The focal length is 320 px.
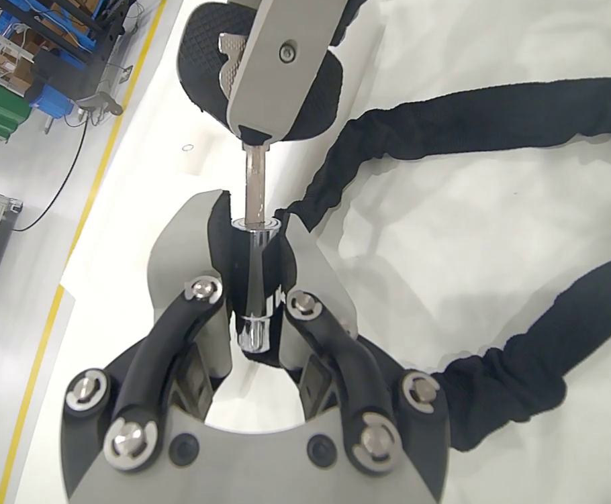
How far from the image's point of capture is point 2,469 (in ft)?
4.534

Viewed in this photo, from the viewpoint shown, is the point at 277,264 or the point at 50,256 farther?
the point at 50,256

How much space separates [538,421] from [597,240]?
83 mm

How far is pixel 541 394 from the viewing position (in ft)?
0.460

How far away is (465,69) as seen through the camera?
20.6cm

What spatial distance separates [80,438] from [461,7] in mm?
304

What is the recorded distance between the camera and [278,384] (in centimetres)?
20.3

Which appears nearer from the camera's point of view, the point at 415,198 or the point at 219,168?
the point at 415,198

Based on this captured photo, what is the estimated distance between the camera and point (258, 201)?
113 millimetres

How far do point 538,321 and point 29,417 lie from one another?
2.047m

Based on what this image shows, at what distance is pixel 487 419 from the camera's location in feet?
0.475

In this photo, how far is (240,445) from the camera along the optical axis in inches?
2.45

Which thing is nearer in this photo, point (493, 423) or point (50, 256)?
point (493, 423)

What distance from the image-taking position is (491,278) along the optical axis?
0.170 metres

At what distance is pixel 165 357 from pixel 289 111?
80 millimetres

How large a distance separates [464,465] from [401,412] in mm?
112

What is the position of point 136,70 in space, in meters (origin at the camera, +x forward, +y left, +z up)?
(1.859, 1.097, 1.194)

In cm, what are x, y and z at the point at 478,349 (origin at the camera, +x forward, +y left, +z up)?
(16.5, -8.1, -4.6)

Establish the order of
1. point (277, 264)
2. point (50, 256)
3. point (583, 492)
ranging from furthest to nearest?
point (50, 256), point (583, 492), point (277, 264)

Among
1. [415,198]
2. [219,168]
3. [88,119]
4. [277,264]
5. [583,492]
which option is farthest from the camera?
[88,119]

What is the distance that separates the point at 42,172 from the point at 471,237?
3179 mm

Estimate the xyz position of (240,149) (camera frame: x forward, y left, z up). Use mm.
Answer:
(236, 49, 78)

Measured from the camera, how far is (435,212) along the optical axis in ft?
0.625
